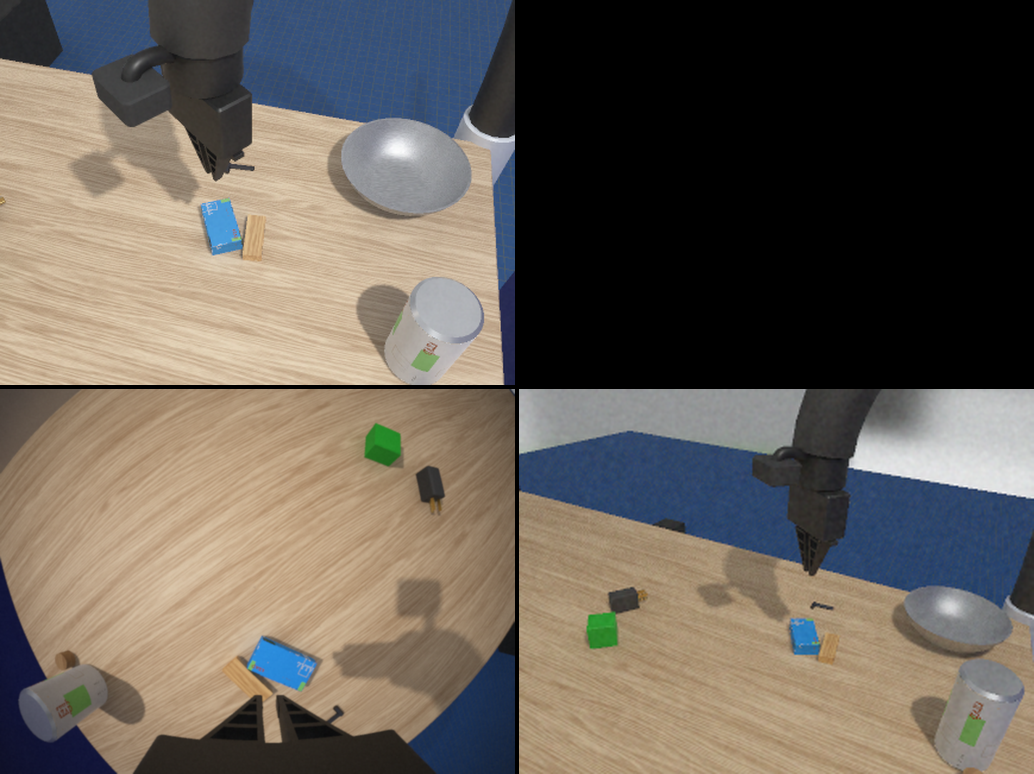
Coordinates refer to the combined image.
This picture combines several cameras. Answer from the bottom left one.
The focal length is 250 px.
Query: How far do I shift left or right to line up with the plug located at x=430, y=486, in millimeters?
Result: 228 mm right
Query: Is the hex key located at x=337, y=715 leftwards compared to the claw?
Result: no
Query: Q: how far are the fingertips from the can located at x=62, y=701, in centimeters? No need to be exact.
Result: around 23 cm
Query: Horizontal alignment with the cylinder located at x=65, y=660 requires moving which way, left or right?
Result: left
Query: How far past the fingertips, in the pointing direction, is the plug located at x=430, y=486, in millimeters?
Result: around 112 mm
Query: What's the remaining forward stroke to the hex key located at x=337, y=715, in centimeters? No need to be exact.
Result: around 14 cm
